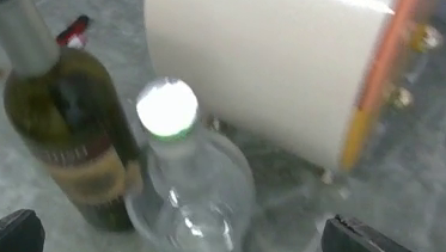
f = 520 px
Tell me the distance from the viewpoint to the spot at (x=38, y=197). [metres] roughly 0.508 metres
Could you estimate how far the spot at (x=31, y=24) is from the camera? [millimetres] roughly 278 millimetres
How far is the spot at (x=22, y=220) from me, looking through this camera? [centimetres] roughly 13.2 centimetres
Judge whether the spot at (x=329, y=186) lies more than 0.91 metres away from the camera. no
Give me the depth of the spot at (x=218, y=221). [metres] roughly 0.347 metres
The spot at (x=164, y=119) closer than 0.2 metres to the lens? no
